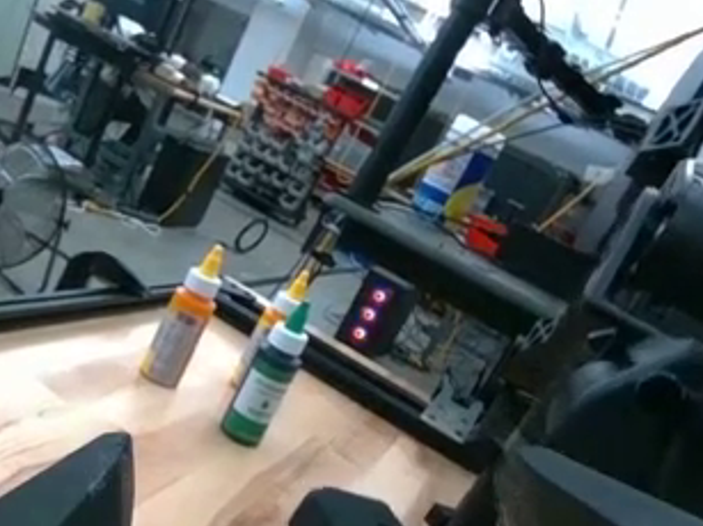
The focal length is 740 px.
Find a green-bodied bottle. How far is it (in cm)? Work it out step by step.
Pixel: (278, 357)
Endpoints: (236, 441), (306, 302)
Apparent size = √((306 - 236)² + (441 - 302)²) = 156 px
Real size ≈ 12.3 cm
Depth = focal length · real size / apparent size = 740 · 12.3 / 156 = 58.3 cm
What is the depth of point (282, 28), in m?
4.374
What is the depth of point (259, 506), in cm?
51.5
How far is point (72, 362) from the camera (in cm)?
58.0
